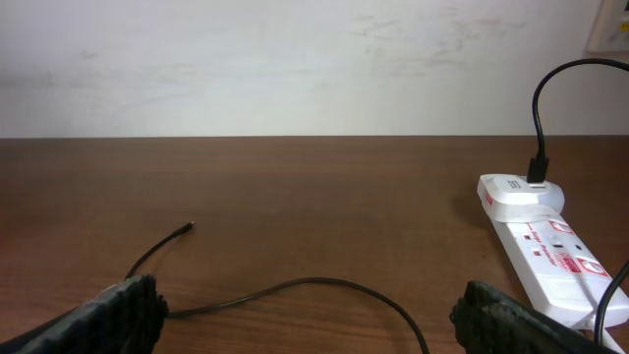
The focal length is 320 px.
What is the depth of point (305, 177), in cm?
49.9
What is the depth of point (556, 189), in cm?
33.2
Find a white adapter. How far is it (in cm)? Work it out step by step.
Location: (564, 276)
Edge pixels: (504, 175), (591, 325)
Apparent size = sqrt((591 - 504)**2 + (325 - 175)**2) = 173 px
Real size ~ 15.6 cm
Depth = focal length * real size / apparent size = 320 * 15.6 / 173 = 28.9 cm
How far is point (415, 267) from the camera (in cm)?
32.4
